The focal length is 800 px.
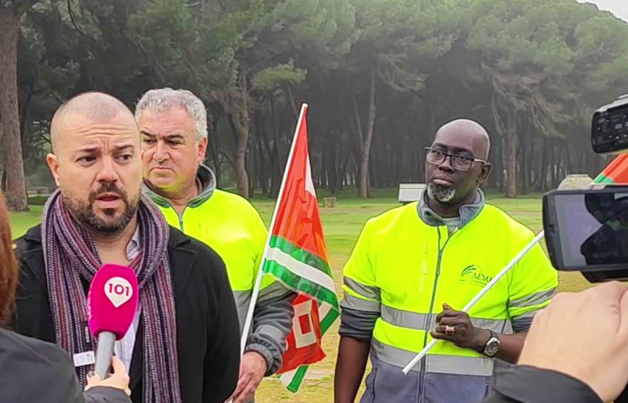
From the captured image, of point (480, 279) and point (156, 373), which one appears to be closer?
point (156, 373)

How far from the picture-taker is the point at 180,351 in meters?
2.57

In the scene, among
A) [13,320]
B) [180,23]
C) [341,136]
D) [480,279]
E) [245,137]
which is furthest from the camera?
[341,136]

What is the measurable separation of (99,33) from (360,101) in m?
20.6

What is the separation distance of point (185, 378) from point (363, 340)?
1006 millimetres

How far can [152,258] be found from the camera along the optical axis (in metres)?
2.54

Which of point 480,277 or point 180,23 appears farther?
point 180,23

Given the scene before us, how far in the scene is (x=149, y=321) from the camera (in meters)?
2.49

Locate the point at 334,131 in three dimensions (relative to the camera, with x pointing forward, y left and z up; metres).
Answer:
(51.06, -1.28, 4.42)

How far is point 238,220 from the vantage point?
3.53 meters

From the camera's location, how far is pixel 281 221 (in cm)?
386

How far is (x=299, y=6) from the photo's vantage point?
3650 cm

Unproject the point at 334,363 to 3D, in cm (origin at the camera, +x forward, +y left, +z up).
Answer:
(739, -19, -149)

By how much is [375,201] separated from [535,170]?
25.4m

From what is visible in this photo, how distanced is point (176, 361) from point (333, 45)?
3750 centimetres

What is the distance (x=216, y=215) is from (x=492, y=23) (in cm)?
4266

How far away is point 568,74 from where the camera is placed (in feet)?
144

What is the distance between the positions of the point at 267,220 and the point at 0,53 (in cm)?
1135

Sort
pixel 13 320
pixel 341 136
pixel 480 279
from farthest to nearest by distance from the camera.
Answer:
pixel 341 136 > pixel 480 279 > pixel 13 320

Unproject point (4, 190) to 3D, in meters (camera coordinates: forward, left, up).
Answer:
(27.70, 10.66, 0.40)

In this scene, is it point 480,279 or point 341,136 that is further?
point 341,136

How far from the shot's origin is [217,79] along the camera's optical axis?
28.5m

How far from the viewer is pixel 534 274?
10.4 ft
